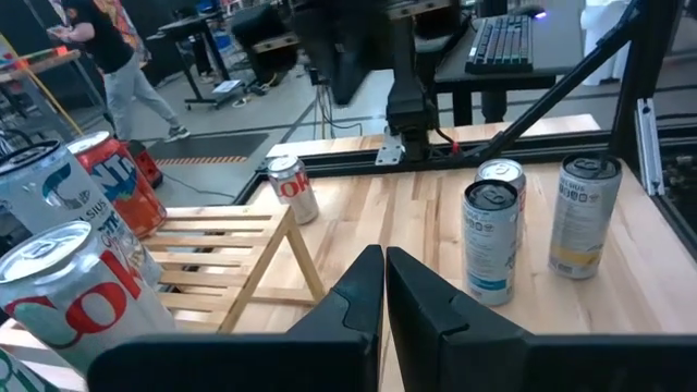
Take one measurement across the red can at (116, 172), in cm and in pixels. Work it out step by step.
Real span ≈ 12.8 cm
Endpoints: (87, 135), (158, 227)
Span in pixels = √((158 - 87)² + (227 - 135)²) = 116 px
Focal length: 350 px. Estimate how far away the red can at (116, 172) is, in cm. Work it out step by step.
Distance from the camera = focal length × real span / span in pixels = 350 × 12.8 / 116 = 38.6 cm
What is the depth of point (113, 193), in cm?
39.0
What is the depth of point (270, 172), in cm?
61.4
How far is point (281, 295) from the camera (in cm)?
52.7
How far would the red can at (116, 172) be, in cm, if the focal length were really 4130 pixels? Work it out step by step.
Distance from the camera = focal length × real span / span in pixels = 4130 × 12.8 / 116 = 455.7 cm
